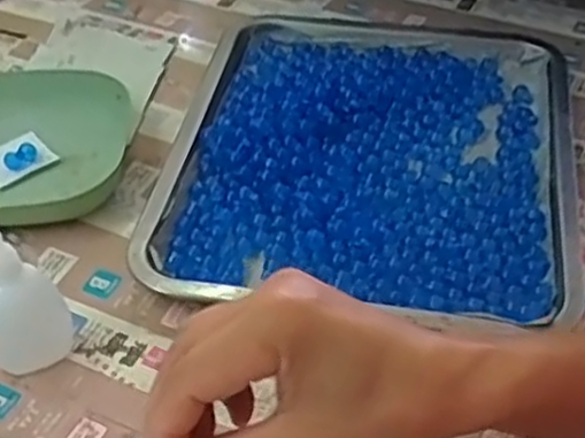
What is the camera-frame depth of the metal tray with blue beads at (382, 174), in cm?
55.7
